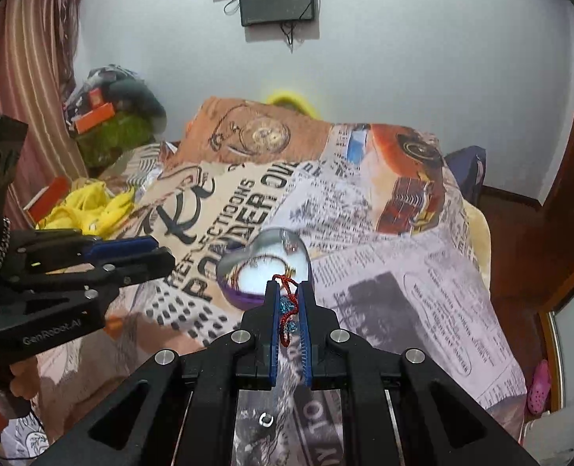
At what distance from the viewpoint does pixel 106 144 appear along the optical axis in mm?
1177

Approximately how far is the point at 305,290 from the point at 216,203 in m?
0.283

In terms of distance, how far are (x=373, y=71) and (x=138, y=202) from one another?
4.176ft

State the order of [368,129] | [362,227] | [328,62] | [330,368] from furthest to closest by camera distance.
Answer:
1. [328,62]
2. [368,129]
3. [362,227]
4. [330,368]

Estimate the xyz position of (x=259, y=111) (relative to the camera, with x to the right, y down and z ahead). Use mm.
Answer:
(-78, -355, 646)

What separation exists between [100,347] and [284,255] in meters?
0.223

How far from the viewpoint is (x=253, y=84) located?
124.5 cm

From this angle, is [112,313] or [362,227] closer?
[112,313]

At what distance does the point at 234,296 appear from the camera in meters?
0.232

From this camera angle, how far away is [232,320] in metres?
0.232

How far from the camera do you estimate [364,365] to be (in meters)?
0.063

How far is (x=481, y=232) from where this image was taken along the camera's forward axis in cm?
36.8

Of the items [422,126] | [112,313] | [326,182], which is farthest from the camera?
[422,126]

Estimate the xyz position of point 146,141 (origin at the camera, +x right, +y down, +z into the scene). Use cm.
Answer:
(-104.5, -68.0, 150.2)

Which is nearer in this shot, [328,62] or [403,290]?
[403,290]

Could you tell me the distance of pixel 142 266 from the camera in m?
0.129

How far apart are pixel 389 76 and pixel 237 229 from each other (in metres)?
1.280

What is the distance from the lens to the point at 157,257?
0.454 feet

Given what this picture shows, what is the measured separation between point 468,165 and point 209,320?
1.407 meters

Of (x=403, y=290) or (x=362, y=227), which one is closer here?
(x=403, y=290)

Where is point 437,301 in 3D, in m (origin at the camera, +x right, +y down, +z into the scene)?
(0.160, 0.074, 0.215)

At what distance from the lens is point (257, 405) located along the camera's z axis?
160mm

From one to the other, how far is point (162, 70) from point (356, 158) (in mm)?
1503
